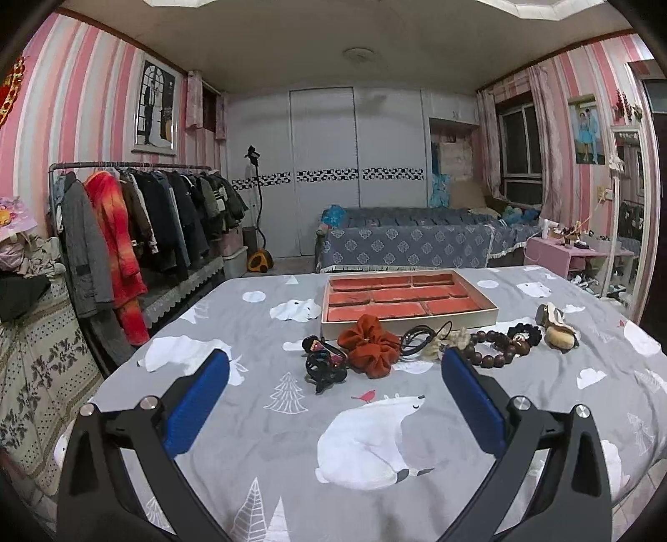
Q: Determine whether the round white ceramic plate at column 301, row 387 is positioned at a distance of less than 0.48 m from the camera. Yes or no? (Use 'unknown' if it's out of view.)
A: unknown
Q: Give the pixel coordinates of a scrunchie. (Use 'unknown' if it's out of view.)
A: column 370, row 344
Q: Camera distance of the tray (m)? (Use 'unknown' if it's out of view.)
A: 0.41 m
